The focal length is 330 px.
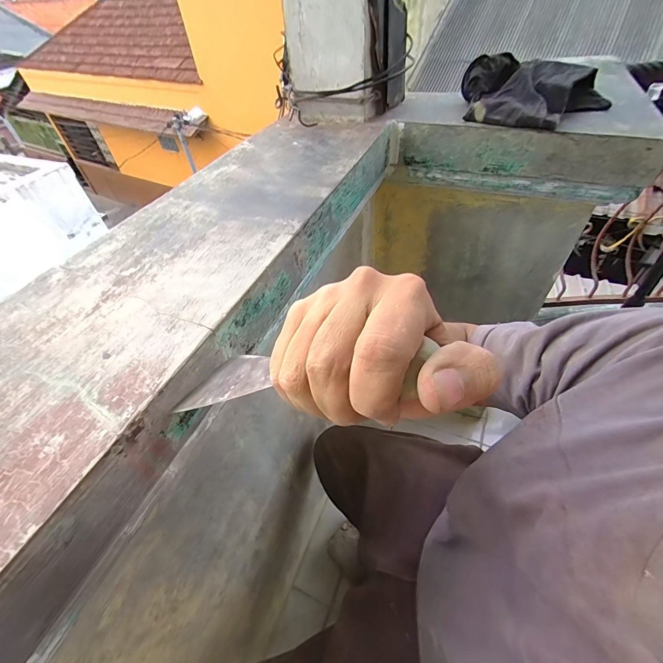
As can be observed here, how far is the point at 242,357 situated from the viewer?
0.881ft

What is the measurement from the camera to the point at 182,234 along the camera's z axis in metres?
0.38

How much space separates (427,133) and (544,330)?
47.4cm

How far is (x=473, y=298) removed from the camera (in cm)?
82.6

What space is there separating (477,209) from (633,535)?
668mm

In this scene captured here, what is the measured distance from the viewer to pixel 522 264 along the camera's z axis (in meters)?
0.74

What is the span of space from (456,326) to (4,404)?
39.0 centimetres

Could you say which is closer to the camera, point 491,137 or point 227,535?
point 227,535

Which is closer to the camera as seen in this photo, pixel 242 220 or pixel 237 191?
pixel 242 220

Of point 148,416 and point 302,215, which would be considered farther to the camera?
point 302,215

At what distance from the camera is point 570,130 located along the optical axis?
0.54m

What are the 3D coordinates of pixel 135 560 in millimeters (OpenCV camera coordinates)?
(-189, 221, 318)

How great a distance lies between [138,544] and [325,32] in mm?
740

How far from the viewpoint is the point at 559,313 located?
1443 millimetres

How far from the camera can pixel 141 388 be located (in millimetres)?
236

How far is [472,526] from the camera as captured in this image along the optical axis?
1.075 ft

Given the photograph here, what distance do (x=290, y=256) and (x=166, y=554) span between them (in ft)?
1.16

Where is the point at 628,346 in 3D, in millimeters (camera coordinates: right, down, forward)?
(208, 11, 232)

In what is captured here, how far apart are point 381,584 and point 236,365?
1.280 ft

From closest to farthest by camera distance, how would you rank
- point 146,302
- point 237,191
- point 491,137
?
point 146,302 → point 237,191 → point 491,137

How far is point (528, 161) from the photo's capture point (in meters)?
0.57

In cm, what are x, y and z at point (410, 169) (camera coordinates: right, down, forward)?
(15.6, -32.0, 65.4)

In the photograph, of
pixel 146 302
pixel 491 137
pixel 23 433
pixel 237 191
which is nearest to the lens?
pixel 23 433
